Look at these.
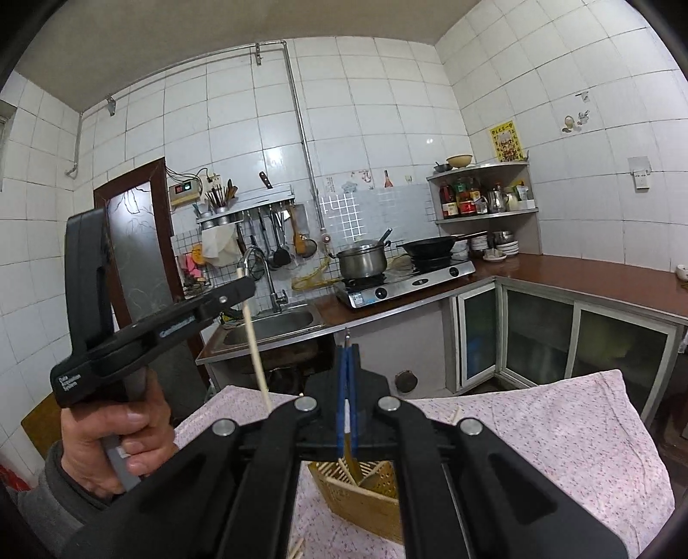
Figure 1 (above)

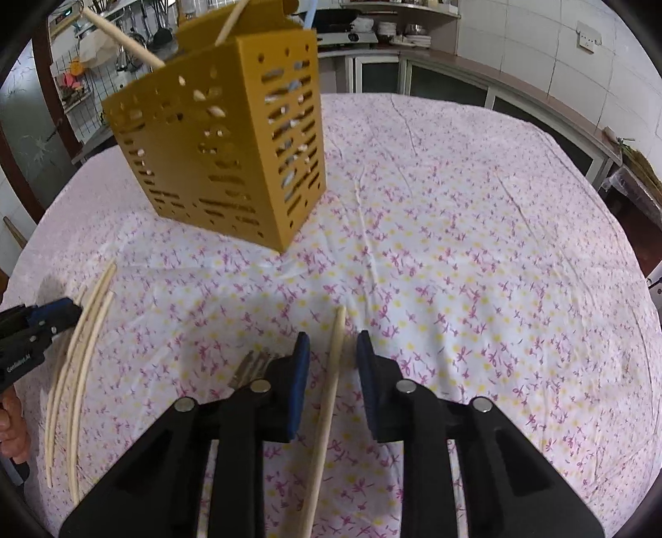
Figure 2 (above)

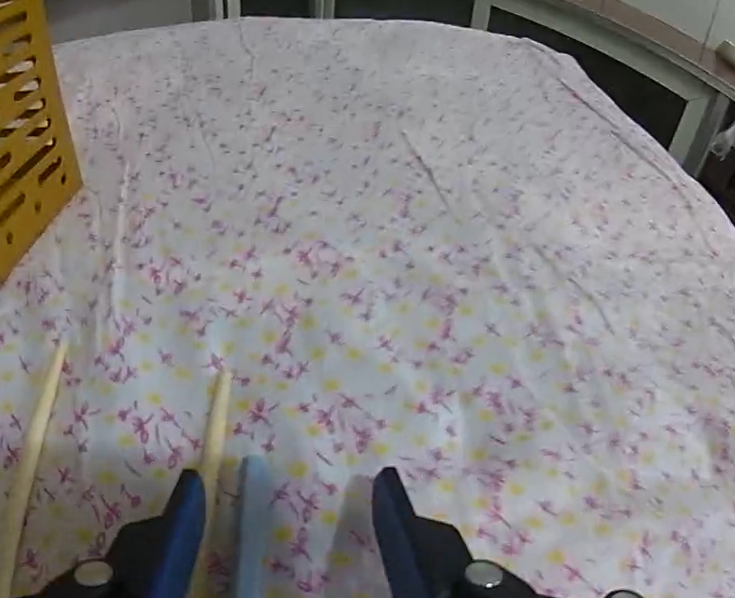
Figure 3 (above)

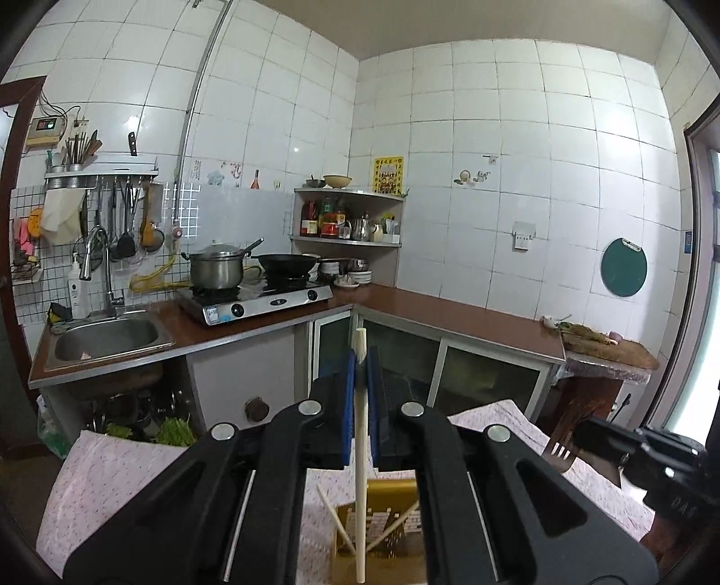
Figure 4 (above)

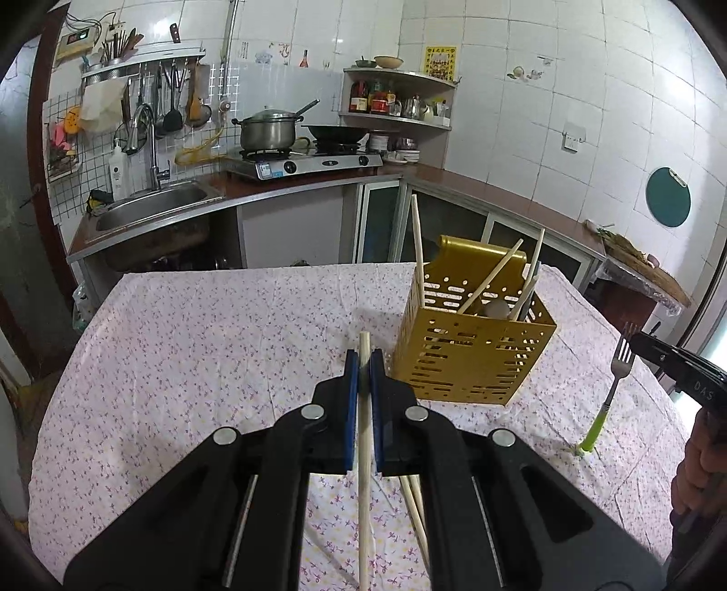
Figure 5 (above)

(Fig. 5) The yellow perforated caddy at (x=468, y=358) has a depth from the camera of 0.27 m.
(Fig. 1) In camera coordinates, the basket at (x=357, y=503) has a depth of 0.23 m.
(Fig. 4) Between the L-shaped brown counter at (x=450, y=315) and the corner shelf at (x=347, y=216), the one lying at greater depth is the corner shelf.
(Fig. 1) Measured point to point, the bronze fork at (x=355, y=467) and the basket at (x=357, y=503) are 0.08 m apart.
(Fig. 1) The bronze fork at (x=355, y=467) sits 0.30 m from the camera.
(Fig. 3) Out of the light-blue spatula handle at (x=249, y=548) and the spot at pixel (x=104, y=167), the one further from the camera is the spot at pixel (x=104, y=167).
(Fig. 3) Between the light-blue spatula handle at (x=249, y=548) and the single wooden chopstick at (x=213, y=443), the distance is 0.03 m.
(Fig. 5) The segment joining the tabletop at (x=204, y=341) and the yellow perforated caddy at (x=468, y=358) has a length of 0.33 m.
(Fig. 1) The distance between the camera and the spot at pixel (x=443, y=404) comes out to 0.49 m.
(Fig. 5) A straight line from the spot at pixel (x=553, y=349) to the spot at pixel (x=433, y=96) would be 1.87 m long.
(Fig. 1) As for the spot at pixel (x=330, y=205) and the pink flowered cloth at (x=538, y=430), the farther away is the spot at pixel (x=330, y=205).
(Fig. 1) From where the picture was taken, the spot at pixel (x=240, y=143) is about 1.42 m away.
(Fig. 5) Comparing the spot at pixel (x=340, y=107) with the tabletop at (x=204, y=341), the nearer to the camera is the tabletop at (x=204, y=341).
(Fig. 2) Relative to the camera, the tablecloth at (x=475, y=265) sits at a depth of 0.15 m.
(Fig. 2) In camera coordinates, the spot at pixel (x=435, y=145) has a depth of 0.24 m.
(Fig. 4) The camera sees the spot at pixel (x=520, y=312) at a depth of 1.51 m.
